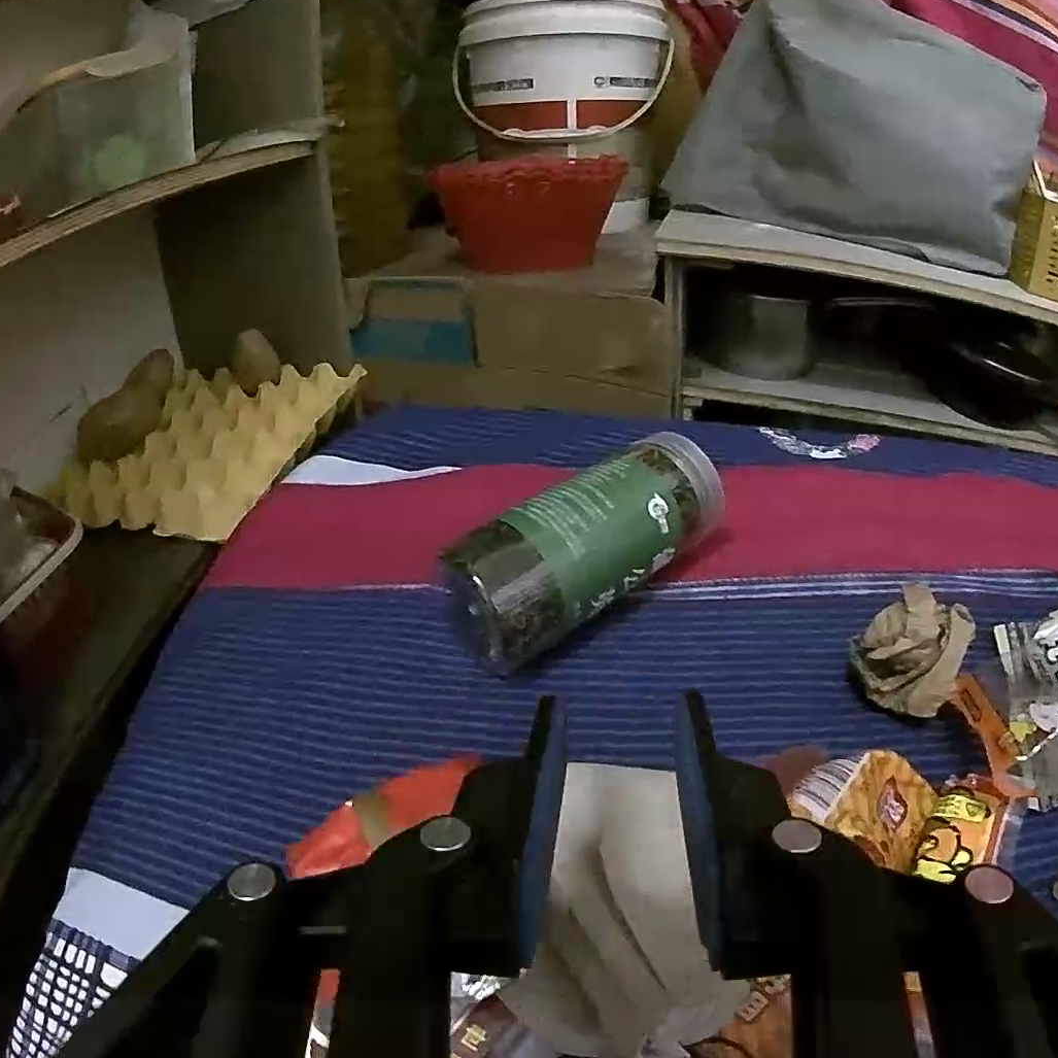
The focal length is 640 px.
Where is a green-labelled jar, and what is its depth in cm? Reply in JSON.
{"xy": [581, 547], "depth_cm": 24.9}
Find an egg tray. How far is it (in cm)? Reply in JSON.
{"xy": [205, 449], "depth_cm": 51.1}
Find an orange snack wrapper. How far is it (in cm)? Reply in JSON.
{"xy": [908, 812], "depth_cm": 19.7}
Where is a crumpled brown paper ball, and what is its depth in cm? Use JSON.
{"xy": [911, 650], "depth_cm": 22.5}
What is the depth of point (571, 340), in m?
0.61
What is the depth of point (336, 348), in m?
0.62
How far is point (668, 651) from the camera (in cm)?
26.6
